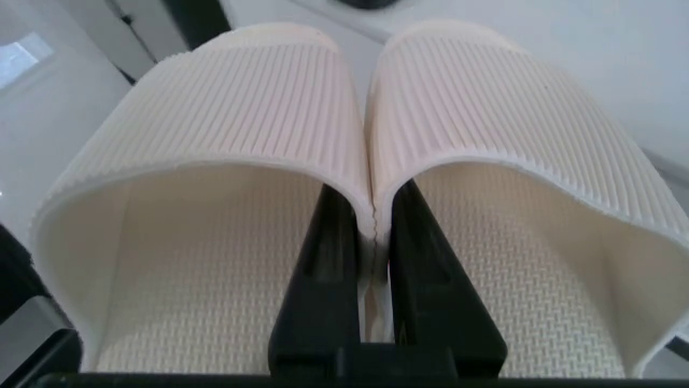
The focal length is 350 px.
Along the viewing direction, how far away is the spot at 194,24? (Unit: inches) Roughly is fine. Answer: Depth: 13 in.
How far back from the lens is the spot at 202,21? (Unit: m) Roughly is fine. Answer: That's 0.33 m.
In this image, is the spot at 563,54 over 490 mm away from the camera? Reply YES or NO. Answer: NO
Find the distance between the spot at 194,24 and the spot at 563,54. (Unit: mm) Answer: About 332 mm.
